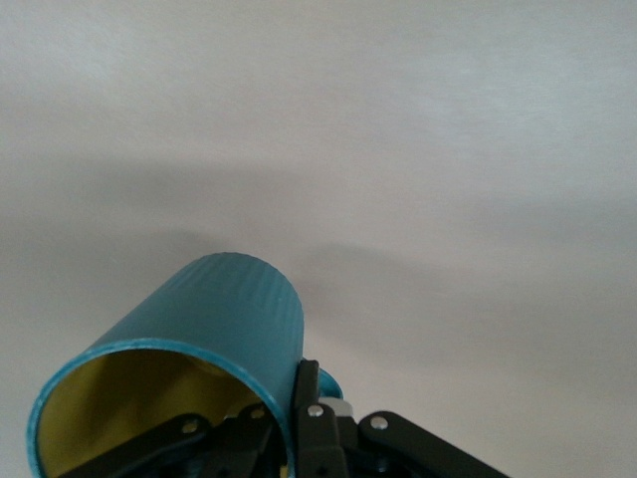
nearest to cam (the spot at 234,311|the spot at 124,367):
The spot at 234,311
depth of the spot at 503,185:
27 cm
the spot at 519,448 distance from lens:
33 cm
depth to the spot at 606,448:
32 cm
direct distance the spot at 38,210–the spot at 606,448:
50 cm
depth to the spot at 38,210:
29 cm
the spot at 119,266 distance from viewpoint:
30 cm
